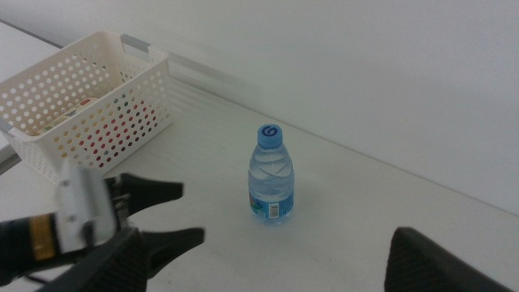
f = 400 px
<question>How far does the TCP still need to travel forward to reach the level of the bottle? Give it in m.</question>
<answer>0.379</answer>
<question>Side offset from my fingertips to the bottle? Give it in m. Positive means left.</question>
<answer>-0.029</answer>
